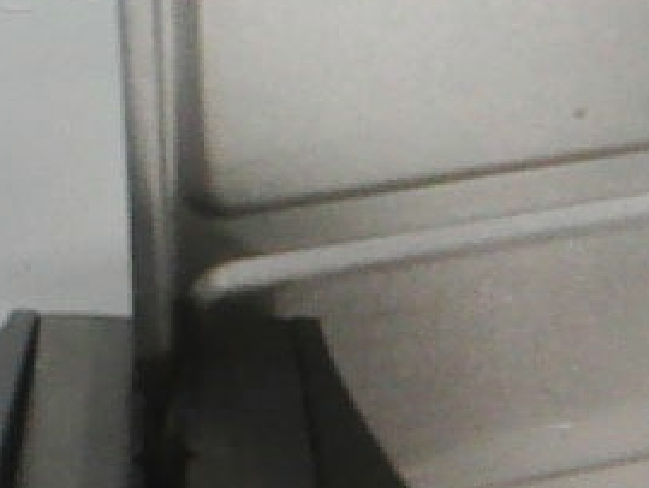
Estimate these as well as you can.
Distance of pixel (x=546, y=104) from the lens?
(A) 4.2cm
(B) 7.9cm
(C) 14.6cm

C

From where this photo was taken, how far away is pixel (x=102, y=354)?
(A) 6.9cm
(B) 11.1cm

B

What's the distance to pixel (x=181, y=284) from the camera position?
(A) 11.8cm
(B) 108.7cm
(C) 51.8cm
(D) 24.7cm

A

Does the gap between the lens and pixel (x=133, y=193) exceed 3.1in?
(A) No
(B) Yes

B

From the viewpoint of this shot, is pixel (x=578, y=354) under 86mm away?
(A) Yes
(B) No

B

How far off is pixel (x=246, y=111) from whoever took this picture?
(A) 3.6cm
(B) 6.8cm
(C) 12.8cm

C

